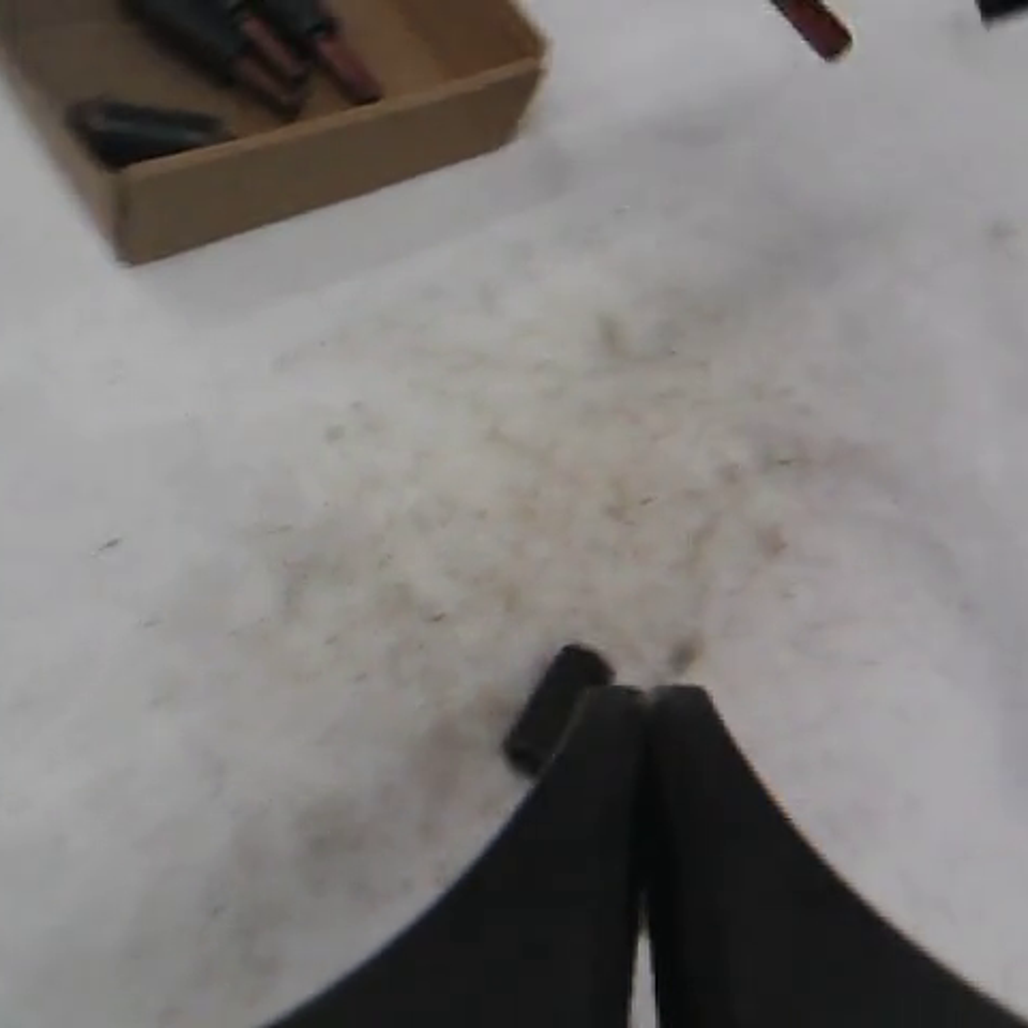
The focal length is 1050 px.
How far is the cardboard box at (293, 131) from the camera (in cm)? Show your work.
Real size ≈ 16.0 cm
Opposite edges: (39, 131), (515, 131)
Size in the image = 515 - 39 = 476 px
Depth = focal length * real size / size in the image = 1050 * 16.0 / 476 = 35.3 cm
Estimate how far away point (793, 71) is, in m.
0.498
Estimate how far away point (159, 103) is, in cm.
35.9
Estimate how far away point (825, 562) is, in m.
0.365
